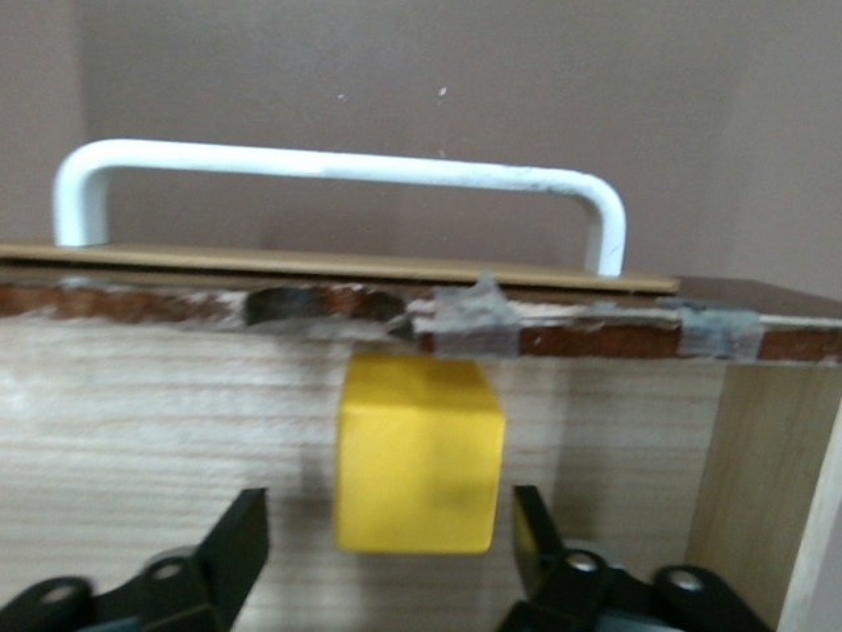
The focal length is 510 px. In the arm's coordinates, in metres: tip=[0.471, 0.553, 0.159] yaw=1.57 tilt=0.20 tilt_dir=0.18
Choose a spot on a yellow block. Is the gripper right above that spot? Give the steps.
Yellow block: at (420, 454)
Going straight down, the gripper lands at: (390, 503)
Offset right in the image ≈ 0.010 m
Offset up in the image ≈ 0.027 m
Image right, in the arm's axes = (cos(yaw), sin(yaw)) = (cos(1.57), sin(1.57)) = (0.001, 1.000)
Image up, in the arm's axes = (-sin(yaw), cos(yaw)) = (-1.000, 0.001)
Move = offset right × image right + offset up × image up = 0.010 × (0.001, 1.000) + 0.027 × (-1.000, 0.001) = (-0.027, 0.010) m
Goal = tip + move = (0.471, 0.553) + (-0.027, 0.010) = (0.444, 0.563) m
Length of the move = √((-0.027)² + 0.010²) = 0.029 m
Lined up (within 0.02 m)? 0.029 ≥ 0.02, so no
